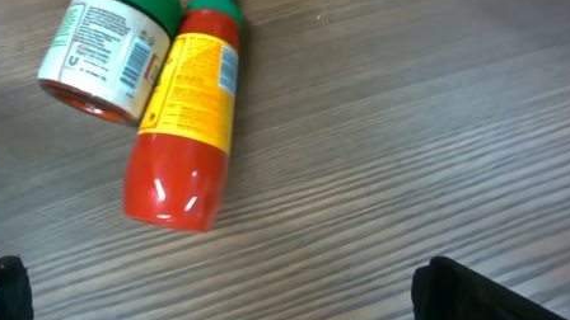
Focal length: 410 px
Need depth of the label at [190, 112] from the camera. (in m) 0.240
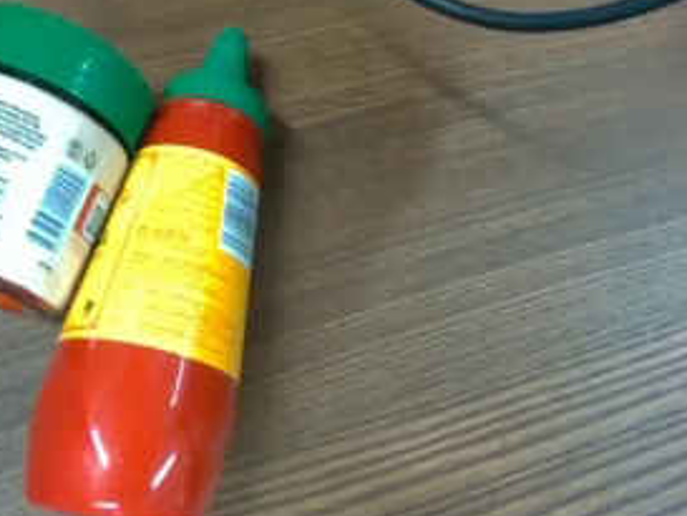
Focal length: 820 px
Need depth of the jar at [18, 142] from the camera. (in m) 0.239
